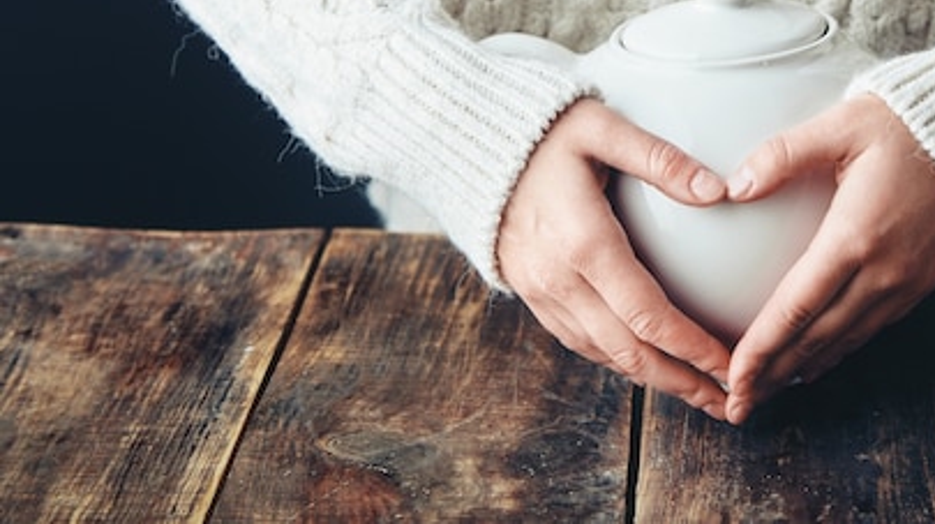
How far does the camera sit from the teapot lid, in cm?
Answer:
Close to 109.1 centimeters.
